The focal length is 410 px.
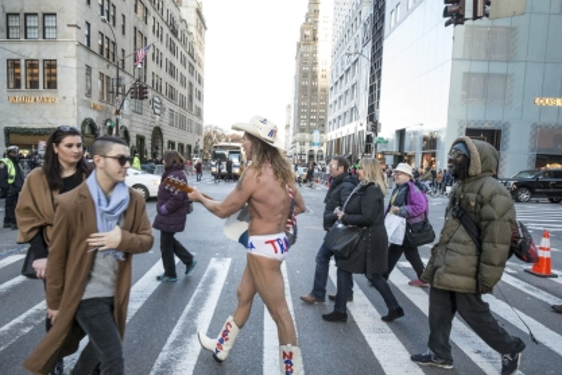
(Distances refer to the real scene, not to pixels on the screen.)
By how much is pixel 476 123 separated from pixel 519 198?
987cm

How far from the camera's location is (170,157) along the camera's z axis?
5946mm

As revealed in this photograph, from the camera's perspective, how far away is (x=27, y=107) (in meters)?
30.1

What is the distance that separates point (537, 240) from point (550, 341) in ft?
26.7

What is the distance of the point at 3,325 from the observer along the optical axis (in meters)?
4.30

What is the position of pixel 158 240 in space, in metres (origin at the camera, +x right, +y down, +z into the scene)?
(-2.91, 1.26, 9.34)

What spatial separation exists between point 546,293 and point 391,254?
2.76 meters

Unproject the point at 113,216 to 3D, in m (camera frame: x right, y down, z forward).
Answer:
(-1.07, 0.19, 2.51)

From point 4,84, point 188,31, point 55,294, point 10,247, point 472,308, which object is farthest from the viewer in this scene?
point 188,31

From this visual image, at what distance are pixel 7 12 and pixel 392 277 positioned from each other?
35594mm

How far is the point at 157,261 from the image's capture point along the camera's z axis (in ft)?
24.7

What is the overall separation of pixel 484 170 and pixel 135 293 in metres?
4.58

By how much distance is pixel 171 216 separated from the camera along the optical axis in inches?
245

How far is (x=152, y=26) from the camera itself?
50.0m

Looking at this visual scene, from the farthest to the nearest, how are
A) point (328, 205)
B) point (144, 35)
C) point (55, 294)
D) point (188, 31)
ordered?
1. point (188, 31)
2. point (144, 35)
3. point (328, 205)
4. point (55, 294)

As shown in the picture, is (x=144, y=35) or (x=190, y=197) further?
(x=144, y=35)

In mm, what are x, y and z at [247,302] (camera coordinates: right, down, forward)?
(-313, 1043, 3640)

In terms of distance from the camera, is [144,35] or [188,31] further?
[188,31]

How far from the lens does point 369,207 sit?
4906mm

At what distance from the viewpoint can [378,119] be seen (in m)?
54.2

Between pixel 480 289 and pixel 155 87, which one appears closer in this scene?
pixel 480 289

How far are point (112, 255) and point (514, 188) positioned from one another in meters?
24.8

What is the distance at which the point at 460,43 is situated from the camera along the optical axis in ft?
102
